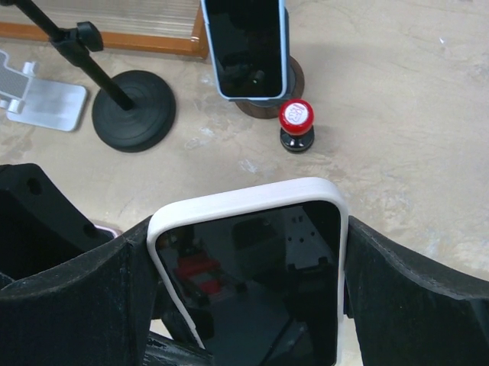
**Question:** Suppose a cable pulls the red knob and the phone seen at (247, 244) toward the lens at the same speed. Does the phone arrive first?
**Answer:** yes

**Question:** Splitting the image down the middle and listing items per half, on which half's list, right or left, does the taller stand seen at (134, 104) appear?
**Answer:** left

